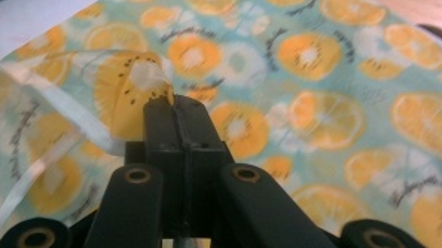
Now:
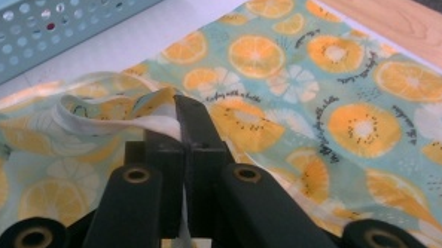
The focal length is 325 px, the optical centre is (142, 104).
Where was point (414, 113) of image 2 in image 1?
[353, 36]
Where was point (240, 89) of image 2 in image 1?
[195, 26]
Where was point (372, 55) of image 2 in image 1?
out of view
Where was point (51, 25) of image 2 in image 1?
out of view
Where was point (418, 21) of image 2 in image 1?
out of view
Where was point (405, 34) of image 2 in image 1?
out of view
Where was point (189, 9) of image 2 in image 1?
out of view
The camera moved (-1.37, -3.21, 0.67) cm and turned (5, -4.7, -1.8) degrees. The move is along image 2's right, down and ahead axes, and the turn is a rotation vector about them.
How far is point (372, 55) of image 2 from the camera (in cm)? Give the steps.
Match in image 1: out of view, so can't triangulate
Depth by eye ≈ 28.3 cm
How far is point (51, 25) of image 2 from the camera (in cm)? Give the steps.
Match in image 1: out of view, so can't triangulate
Depth by eye ≈ 30.5 cm
